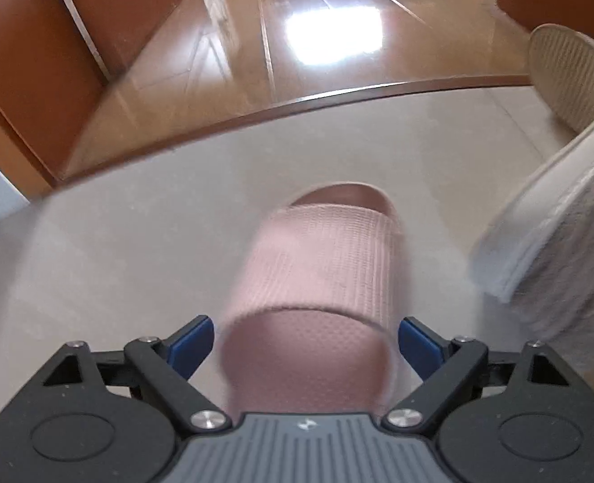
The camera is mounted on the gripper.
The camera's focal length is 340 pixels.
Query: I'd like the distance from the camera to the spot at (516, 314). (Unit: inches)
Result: About 7.2 inches
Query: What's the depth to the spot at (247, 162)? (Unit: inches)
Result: About 11.7 inches
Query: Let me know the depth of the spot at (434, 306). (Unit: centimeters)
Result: About 20.2 centimeters
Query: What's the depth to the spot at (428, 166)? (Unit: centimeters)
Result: About 26.3 centimeters
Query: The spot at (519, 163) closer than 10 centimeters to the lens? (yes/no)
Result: No
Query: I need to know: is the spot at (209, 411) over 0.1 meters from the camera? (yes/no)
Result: No
